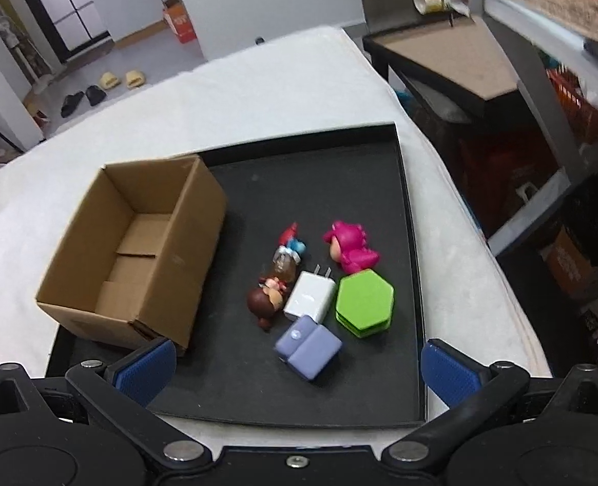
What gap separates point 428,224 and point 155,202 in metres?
0.304

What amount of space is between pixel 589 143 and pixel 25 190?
93.3cm

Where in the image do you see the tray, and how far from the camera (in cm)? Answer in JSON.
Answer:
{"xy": [409, 229], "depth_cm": 36.4}

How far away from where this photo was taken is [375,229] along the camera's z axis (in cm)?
38.2

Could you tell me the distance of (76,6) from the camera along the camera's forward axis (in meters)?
2.645

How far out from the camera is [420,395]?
27.5 cm

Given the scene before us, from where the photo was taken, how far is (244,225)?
0.422 meters

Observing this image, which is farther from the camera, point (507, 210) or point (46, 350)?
point (507, 210)

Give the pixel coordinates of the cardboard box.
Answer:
(143, 264)

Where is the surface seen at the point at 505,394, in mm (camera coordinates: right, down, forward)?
(48, 34, 73)

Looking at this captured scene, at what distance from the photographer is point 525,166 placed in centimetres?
54.4

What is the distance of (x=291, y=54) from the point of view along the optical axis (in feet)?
2.059

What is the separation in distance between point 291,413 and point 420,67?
1.714 feet

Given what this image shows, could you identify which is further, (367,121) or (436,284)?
(367,121)

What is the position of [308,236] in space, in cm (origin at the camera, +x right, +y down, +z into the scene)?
(1.0, -0.6, 39.5)

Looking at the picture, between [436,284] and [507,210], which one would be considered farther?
[507,210]

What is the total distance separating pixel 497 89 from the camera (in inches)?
18.29

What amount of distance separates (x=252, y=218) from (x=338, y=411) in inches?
8.97

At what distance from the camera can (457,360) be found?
101mm
